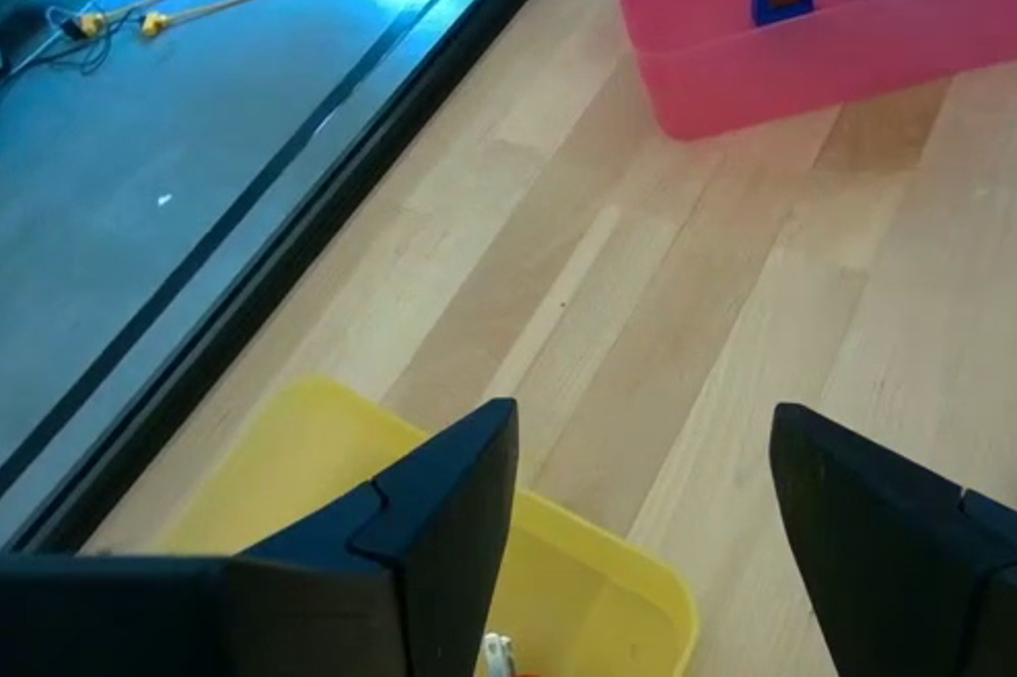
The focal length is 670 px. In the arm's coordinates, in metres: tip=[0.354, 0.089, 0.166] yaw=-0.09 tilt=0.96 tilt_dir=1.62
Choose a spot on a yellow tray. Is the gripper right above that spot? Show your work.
Yellow tray: pixel (558, 577)
Spot straight below the gripper: (693, 603)
Gap right in the picture ≈ -0.055 m
Gap up in the picture ≈ 0.018 m
Picture right, in the arm's axes = (cos(yaw), sin(yaw)) = (cos(-0.09), sin(-0.09)) = (0.996, -0.090)
Picture up, in the arm's axes = (-sin(yaw), cos(yaw)) = (0.090, 0.996)
Move = gap right * picture right + gap up * picture up = -0.055 * (0.996, -0.090) + 0.018 * (0.090, 0.996) = (-0.053, 0.023) m
New position = tip + move = (0.354, 0.089) + (-0.053, 0.023) = (0.301, 0.112) m
Distance to move = sqrt((-0.053)^2 + 0.023^2) = 0.058 m
Lined up (within 0.02 m)? 0.058 >= 0.02, so no
